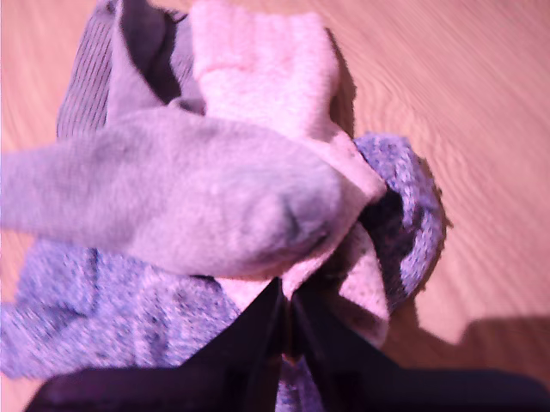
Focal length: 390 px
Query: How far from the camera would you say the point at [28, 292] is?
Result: around 199 millimeters
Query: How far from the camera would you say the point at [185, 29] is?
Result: around 248 millimeters
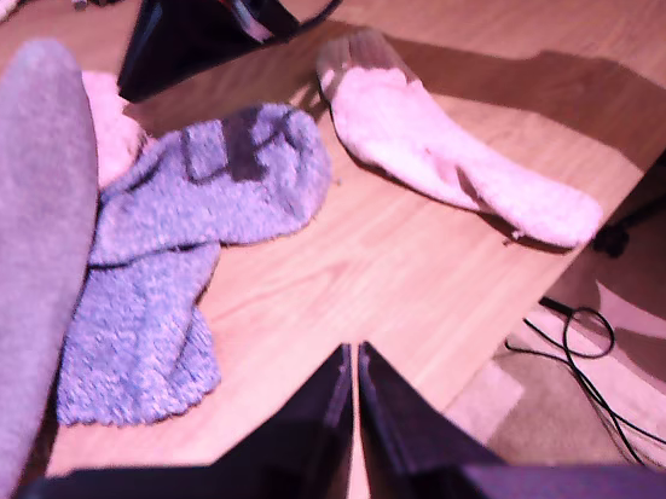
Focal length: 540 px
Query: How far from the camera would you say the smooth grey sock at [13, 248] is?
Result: around 267 millimeters
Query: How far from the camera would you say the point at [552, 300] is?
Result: around 1312 millimeters
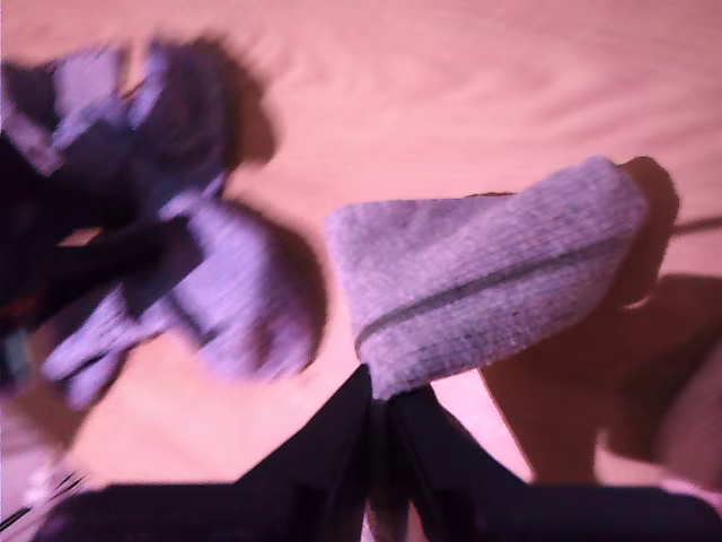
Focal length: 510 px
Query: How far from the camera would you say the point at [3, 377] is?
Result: around 212 millimeters
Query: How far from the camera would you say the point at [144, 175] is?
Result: around 296 millimeters
